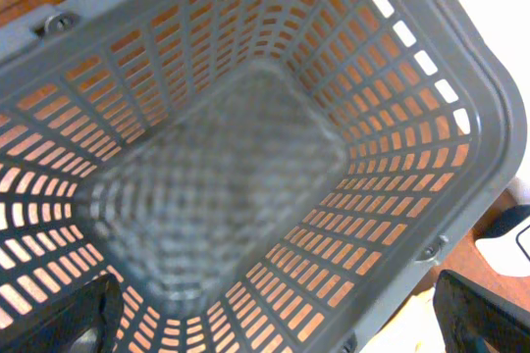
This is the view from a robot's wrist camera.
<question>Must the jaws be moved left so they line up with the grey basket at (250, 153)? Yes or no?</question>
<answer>yes</answer>
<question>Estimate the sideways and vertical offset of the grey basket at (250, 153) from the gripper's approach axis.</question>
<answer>You'd move 44 mm to the left and 103 mm down.</answer>
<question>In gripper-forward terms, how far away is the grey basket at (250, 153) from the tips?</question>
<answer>About 367 mm, forward only.</answer>
